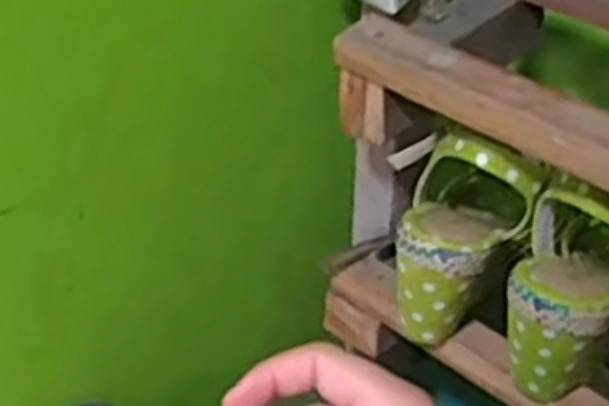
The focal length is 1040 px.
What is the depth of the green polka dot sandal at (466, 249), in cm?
68.1
